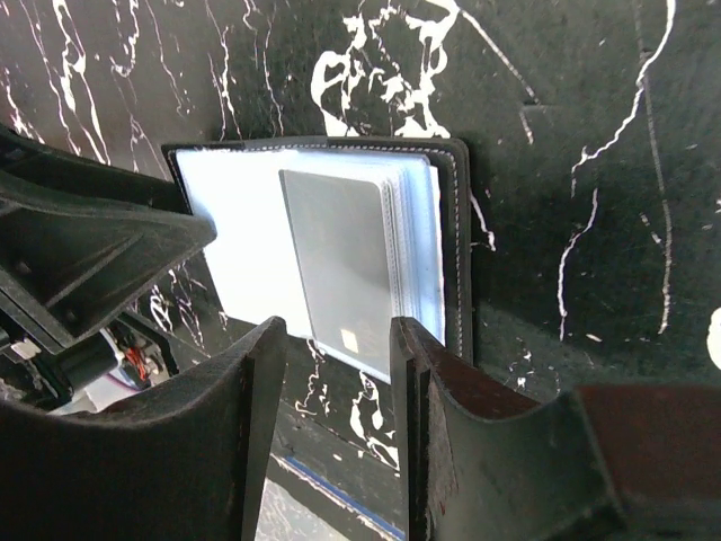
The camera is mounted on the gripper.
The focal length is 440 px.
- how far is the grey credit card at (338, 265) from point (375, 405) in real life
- Best guess: 9.2 centimeters.
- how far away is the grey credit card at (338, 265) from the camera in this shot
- The camera is 18.1 centimeters from the grey credit card at (338, 265).
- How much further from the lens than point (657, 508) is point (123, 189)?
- The gap is 18.3 centimeters.
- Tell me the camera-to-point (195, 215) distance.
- It's about 22.8 centimeters away.
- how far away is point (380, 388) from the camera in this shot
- Looks like 22.6 centimeters.
